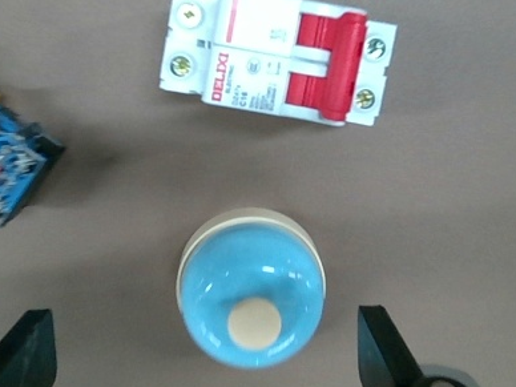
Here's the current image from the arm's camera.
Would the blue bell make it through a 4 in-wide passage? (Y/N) Y
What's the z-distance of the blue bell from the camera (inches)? 7.5 in
